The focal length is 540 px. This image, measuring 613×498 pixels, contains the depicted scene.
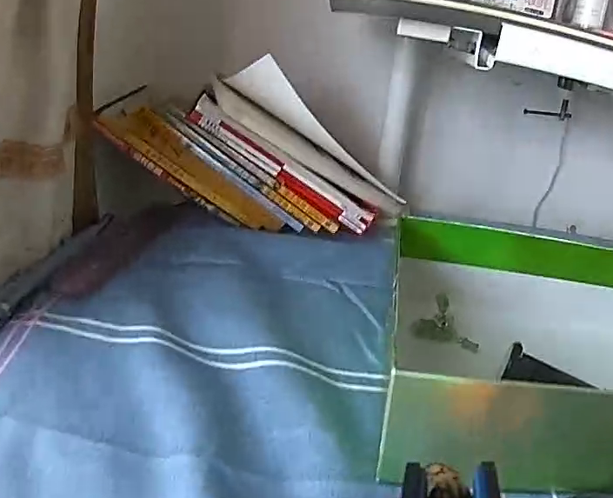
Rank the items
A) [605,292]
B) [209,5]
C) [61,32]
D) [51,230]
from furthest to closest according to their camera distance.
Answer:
[209,5] → [51,230] → [605,292] → [61,32]

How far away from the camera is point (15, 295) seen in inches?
15.70

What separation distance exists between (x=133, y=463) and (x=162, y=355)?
0.096 meters

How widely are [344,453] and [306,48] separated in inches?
19.46

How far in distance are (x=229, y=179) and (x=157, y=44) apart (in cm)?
24.0

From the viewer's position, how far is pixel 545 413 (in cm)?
22.1

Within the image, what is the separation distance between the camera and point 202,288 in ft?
1.426

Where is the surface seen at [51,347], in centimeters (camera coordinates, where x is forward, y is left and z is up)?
(35.6, 19.0, -6.1)

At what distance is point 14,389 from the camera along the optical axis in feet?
1.025

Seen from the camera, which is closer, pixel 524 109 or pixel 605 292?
pixel 605 292

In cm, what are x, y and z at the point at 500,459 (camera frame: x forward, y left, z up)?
(23.7, -9.4, -10.4)

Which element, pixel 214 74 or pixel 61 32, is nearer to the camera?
pixel 61 32

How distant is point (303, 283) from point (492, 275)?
0.515ft

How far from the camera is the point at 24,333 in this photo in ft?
1.216

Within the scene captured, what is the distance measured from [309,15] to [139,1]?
0.201 m

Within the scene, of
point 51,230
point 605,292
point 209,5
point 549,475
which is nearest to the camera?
point 549,475

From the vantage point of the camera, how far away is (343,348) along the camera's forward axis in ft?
1.213

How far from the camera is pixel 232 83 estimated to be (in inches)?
18.90

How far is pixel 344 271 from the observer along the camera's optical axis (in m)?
0.478

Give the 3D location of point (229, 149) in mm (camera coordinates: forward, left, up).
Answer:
(509, 76, 96)

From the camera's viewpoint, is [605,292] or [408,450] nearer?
[408,450]

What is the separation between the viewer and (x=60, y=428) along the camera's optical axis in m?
0.283

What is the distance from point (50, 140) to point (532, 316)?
417 mm
